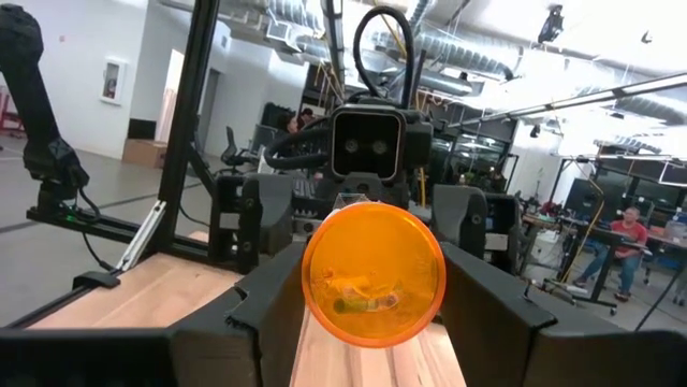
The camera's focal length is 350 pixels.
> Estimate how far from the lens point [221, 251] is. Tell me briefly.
Close to 21 cm.
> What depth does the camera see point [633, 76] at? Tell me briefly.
382 cm.
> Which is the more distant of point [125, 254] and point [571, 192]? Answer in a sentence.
Point [571, 192] is further away.
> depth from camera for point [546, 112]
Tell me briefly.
Depth: 497 cm.
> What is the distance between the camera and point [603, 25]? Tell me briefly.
Roughly 330 cm.
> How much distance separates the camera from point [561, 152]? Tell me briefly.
498 cm from the camera.
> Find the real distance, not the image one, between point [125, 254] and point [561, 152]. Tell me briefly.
Best guess: 569 cm.
